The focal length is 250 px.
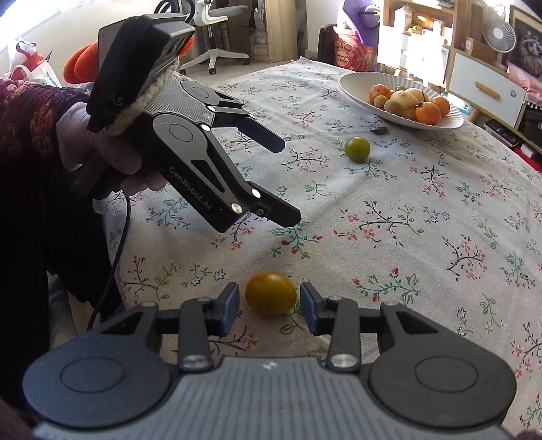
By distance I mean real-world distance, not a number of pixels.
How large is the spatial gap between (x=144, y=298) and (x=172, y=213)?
9.0 cm

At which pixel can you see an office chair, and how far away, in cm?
[212,53], 159.2 cm

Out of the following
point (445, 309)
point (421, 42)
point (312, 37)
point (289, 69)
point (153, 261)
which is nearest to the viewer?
point (445, 309)

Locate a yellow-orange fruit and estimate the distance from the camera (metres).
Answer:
(270, 292), 0.132 metres

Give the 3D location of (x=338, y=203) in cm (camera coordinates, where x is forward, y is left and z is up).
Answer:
(22.2, -6.4, 2.3)

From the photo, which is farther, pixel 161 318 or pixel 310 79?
pixel 310 79

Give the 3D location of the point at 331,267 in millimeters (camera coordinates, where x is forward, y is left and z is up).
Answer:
(183, -46, -28)

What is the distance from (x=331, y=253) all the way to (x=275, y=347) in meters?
0.083

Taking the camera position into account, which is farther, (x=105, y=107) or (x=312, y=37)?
(x=312, y=37)

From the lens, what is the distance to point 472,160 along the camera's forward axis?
26.2 centimetres

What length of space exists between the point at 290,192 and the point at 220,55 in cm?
196.6

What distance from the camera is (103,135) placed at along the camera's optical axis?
147 millimetres

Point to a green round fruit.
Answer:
(357, 148)

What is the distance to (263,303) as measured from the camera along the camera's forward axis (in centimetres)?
13.3

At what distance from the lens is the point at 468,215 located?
0.203 meters

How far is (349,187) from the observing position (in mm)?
235

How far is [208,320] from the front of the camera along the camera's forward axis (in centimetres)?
9.0

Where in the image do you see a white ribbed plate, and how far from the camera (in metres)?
(352, 83), 0.352 metres

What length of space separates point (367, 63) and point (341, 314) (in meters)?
1.582

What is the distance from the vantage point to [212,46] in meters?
1.630

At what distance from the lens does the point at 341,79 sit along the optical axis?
345 millimetres
